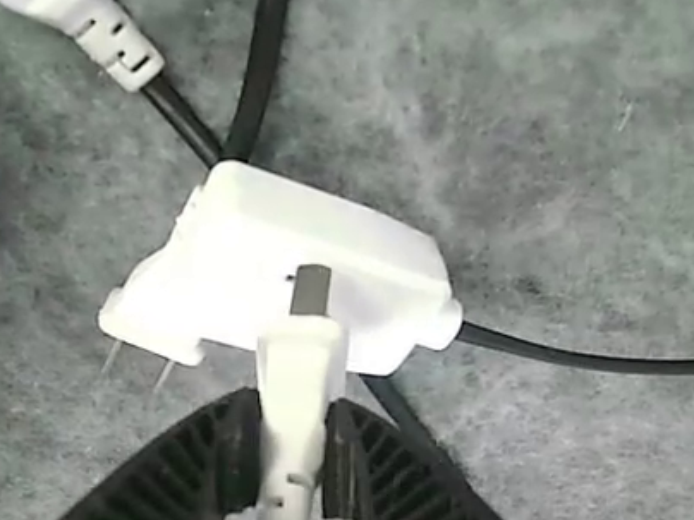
In camera coordinates, the white plug @ (298, 356) has a depth of 12.7 cm.
The vector from point (633, 57) to the flat plug @ (313, 296) has a length of 7.6 cm.
In this image, the depth of the flat plug @ (313, 296) is roughly 13.5 cm.
In the real scene, the white plug @ (298, 356) and point (480, 26) are separated by 7.1 cm, point to point.
Measured from the camera, point (480, 26) is 14.8 cm away.
From the look of it, point (182, 138) is 15.8 cm from the camera.
The distance between the lens and point (193, 151) is 16.0 cm.
The range from the camera to point (346, 314) is 15.0 cm.
